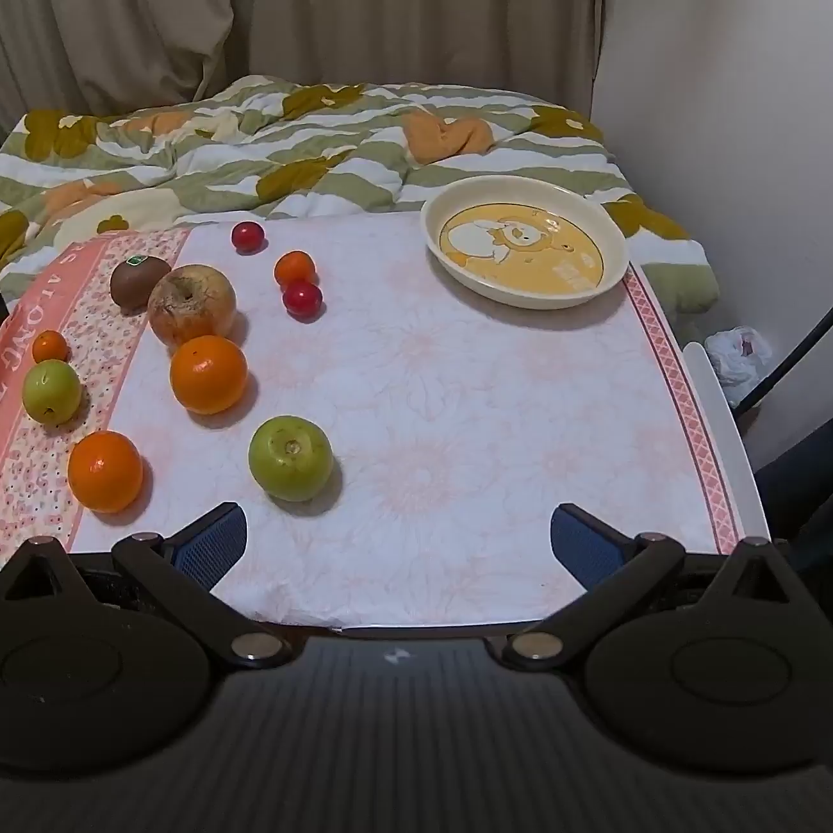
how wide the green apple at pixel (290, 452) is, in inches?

About 2.0 inches.

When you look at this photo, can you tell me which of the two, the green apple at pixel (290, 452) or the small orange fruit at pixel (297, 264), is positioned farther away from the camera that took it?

The small orange fruit.

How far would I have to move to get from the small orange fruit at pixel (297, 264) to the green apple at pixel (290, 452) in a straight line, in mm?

About 191 millimeters.

